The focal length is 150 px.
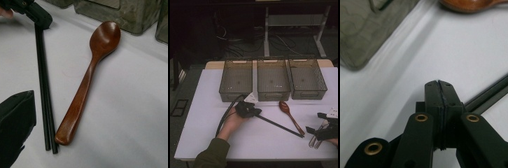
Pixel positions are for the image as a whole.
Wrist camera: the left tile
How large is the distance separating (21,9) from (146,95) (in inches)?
9.02

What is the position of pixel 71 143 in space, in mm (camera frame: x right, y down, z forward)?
(-11, 55, 140)

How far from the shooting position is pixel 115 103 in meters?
0.156

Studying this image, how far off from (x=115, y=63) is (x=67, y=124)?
0.097m

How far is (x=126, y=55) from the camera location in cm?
19.6

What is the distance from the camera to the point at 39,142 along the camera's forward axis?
0.147 metres

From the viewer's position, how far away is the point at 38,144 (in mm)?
146

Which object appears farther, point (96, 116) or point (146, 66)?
point (146, 66)

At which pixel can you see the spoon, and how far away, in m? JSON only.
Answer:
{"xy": [87, 84], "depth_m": 0.169}

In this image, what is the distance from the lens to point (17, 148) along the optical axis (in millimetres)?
76

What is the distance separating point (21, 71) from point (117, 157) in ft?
0.544

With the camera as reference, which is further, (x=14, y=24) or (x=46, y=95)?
(x=14, y=24)

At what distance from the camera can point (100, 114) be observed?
0.498ft

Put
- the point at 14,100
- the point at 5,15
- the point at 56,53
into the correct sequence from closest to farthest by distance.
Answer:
the point at 14,100
the point at 56,53
the point at 5,15

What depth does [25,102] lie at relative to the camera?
3.18 inches

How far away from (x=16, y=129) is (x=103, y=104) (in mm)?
99

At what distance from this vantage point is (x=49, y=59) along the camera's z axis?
22.1 centimetres

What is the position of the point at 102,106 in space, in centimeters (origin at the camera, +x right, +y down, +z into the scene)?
(1.9, 2.4, 15.7)
